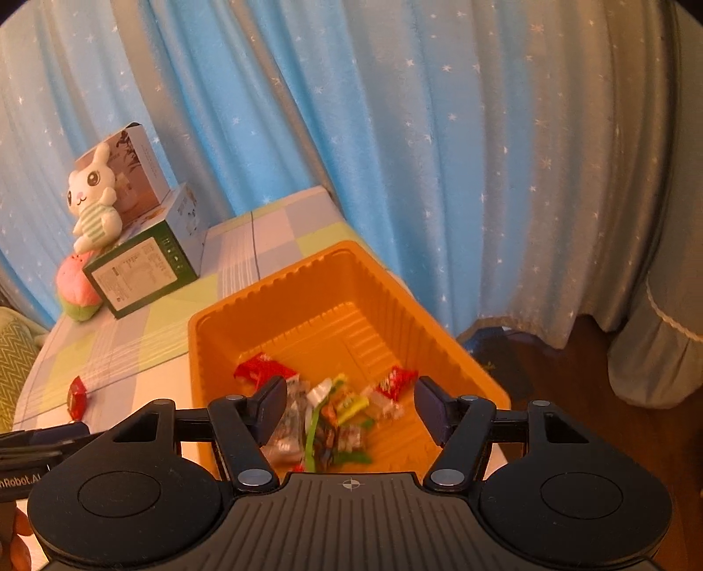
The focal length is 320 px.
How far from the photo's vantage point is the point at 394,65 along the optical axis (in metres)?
0.562

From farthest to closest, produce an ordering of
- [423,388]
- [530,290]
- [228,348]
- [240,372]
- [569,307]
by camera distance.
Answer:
[530,290] > [569,307] > [228,348] > [240,372] > [423,388]

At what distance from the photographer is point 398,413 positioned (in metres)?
0.262

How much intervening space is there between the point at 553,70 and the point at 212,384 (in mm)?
923

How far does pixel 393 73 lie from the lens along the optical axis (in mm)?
577

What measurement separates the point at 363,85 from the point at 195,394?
2.309 ft

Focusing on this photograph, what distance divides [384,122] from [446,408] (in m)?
0.739

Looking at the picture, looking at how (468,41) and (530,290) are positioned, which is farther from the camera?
(530,290)

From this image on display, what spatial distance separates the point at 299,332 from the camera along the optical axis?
38.4 centimetres

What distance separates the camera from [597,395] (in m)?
0.893

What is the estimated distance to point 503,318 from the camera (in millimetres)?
1159

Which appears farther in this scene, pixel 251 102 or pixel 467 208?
pixel 467 208

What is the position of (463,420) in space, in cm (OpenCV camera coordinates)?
(3.0, 3.1, 8.0)

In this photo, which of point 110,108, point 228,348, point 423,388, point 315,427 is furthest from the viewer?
point 110,108

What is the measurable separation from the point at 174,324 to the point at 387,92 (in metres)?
0.632

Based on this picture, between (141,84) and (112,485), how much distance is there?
809 millimetres

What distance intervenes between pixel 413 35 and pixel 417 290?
2.394ft

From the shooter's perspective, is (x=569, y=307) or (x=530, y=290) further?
(x=530, y=290)

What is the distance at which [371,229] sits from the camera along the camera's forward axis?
2.928 ft

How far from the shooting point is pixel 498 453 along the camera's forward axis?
0.718 feet

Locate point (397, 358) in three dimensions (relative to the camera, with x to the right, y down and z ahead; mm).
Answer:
(48, 54, 320)

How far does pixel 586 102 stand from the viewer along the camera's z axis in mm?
528

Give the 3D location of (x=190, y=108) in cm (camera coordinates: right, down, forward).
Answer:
(-36.3, -44.8, 59.7)
